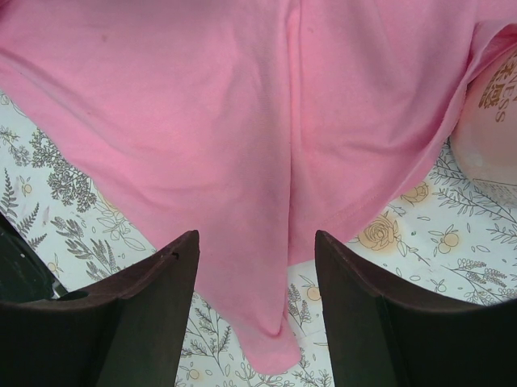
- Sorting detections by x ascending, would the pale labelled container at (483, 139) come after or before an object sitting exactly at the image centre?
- After
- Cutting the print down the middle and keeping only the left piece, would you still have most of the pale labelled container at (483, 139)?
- No
